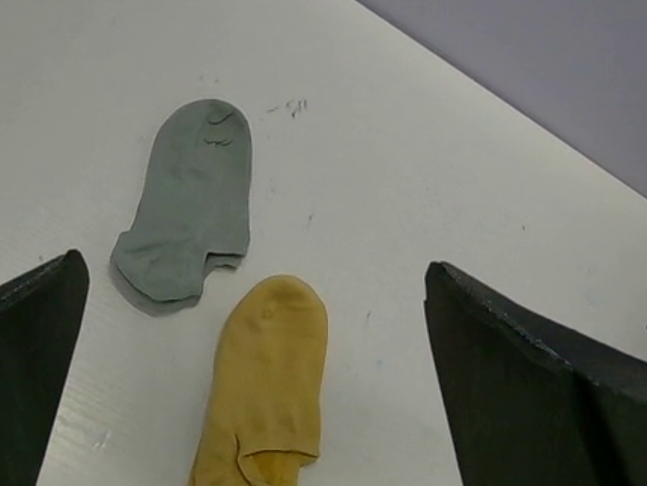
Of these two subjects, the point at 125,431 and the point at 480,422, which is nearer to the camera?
the point at 480,422

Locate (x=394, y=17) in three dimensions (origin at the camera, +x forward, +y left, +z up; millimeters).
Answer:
(599, -74, 233)

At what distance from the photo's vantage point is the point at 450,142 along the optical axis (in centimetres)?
57.0

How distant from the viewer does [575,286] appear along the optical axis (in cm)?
56.9

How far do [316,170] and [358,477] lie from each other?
0.230 m

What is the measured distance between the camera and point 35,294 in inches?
4.53

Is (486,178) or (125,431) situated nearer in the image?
(125,431)

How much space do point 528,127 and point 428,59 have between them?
0.432 ft

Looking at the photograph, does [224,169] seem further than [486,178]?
No

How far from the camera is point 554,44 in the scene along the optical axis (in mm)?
570

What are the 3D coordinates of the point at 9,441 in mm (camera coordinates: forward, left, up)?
(107, 58, -37)

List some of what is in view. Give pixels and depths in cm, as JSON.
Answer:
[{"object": "muted grey sock", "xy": [185, 203], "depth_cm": 40.5}, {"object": "mustard-yellow sock", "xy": [259, 403], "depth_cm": 37.2}]

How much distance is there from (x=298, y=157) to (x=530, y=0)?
0.270 meters

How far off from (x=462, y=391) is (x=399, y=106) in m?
0.463

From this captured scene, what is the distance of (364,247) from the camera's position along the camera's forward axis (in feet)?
1.554

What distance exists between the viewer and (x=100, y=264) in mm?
371

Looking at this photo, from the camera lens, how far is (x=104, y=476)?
0.329 m

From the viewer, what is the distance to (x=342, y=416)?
1.345ft
